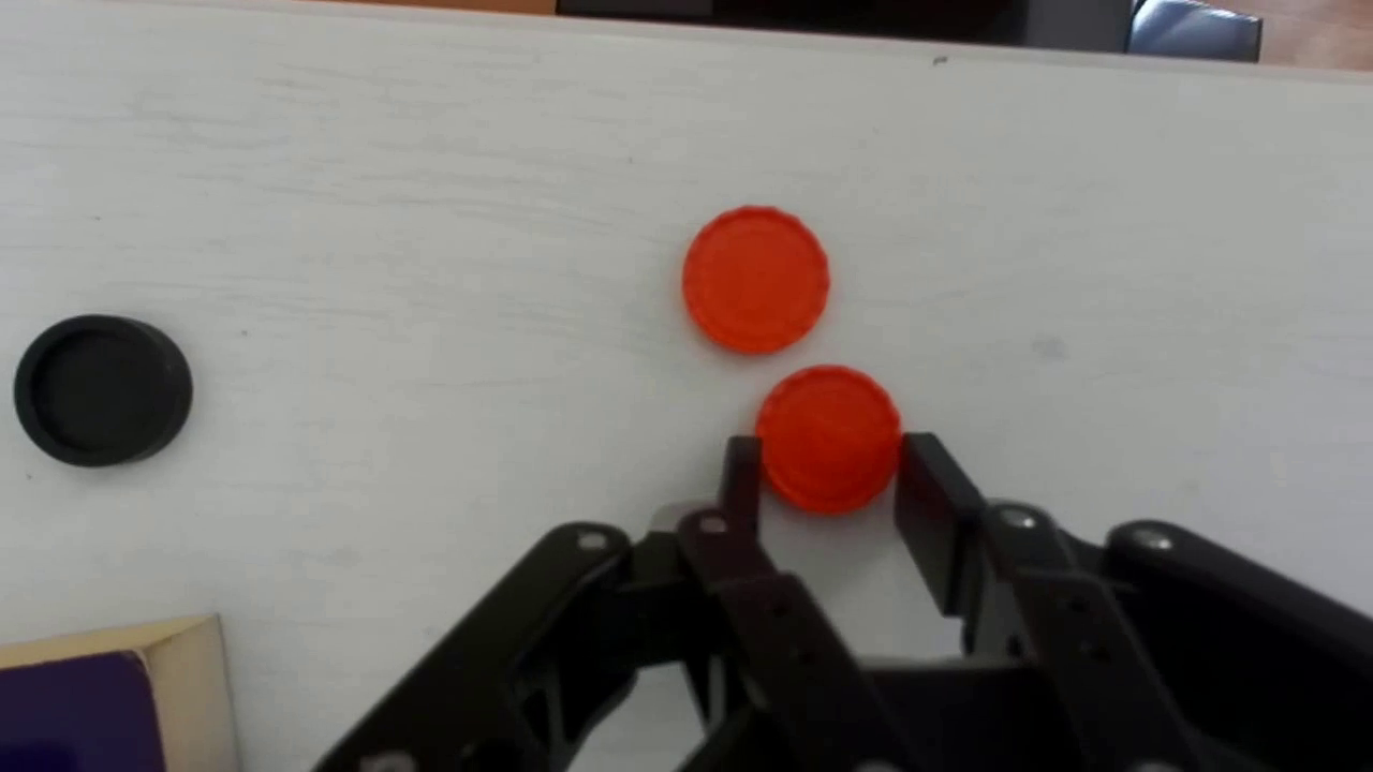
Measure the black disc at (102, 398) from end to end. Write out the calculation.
True size ≈ 3.0 cm
Edge pixels: (102, 315), (102, 465)
Size in pixels = 465 − 315 = 150 px
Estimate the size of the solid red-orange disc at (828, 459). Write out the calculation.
True size ≈ 3.1 cm
Edge pixels: (828, 366), (828, 514)
Size in pixels = 514 − 366 = 148 px
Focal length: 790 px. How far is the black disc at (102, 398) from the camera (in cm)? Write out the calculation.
Depth = focal length × true size / size in pixels = 790 × 3.0 / 150 = 15.8 cm
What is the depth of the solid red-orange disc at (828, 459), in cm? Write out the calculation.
Depth = focal length × true size / size in pixels = 790 × 3.1 / 148 = 16.5 cm
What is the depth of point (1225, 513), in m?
0.175
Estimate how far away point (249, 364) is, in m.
0.167
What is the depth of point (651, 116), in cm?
17.2
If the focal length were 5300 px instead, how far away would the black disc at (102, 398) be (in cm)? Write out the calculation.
Depth = focal length × true size / size in pixels = 5300 × 3.0 / 150 = 106.0 cm
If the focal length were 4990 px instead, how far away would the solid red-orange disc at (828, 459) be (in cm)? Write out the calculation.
Depth = focal length × true size / size in pixels = 4990 × 3.1 / 148 = 104.5 cm
